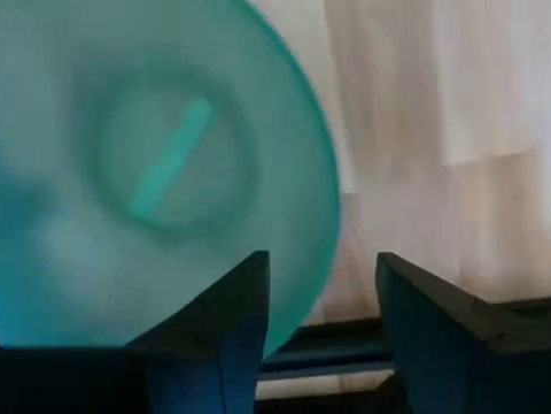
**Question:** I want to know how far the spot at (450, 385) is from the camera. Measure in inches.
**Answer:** The spot at (450, 385) lies at roughly 3 in from the camera.

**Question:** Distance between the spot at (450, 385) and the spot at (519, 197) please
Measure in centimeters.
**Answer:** The spot at (450, 385) and the spot at (519, 197) are 14 cm apart.

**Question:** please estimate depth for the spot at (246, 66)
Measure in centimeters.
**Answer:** Along the camera's viewing axis, the spot at (246, 66) is 17 cm out.

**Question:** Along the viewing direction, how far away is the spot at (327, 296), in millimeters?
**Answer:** The camera sees the spot at (327, 296) at a depth of 209 mm.

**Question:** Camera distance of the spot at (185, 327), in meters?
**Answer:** The distance between the lens and the spot at (185, 327) is 0.06 m.

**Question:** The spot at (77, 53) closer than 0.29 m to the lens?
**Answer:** yes

